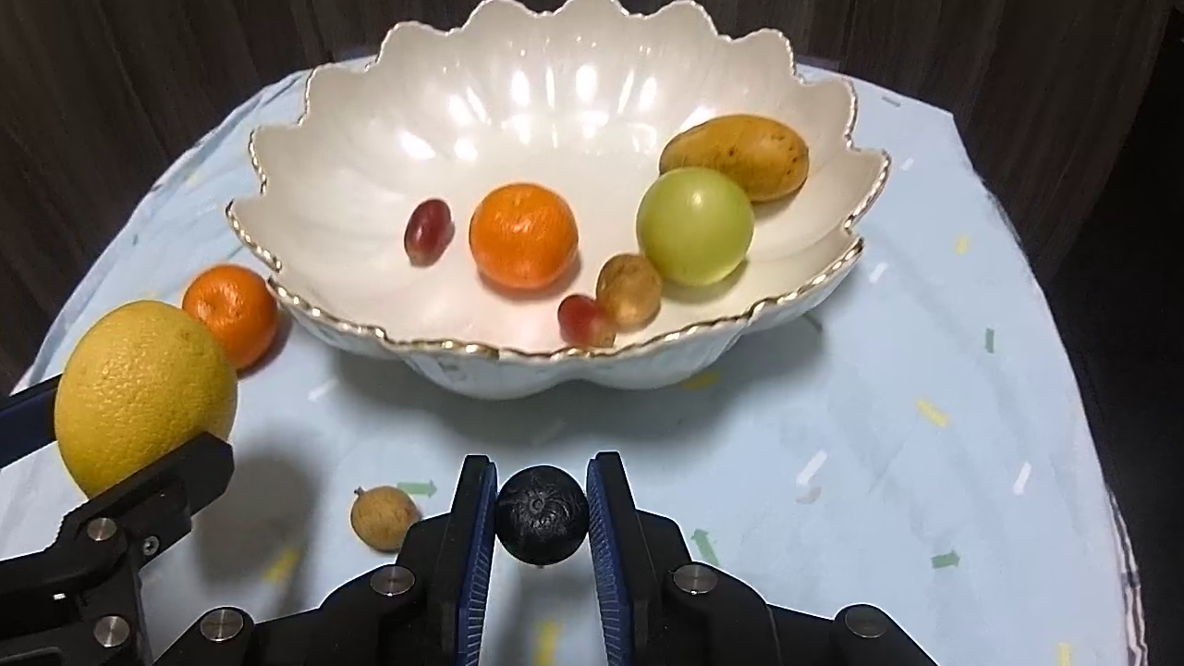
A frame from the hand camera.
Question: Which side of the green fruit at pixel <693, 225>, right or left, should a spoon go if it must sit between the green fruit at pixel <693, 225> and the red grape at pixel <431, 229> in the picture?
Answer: left

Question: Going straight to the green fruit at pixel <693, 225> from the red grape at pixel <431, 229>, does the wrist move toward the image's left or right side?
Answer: right

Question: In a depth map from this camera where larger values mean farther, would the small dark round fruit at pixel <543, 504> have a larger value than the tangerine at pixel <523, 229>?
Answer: no

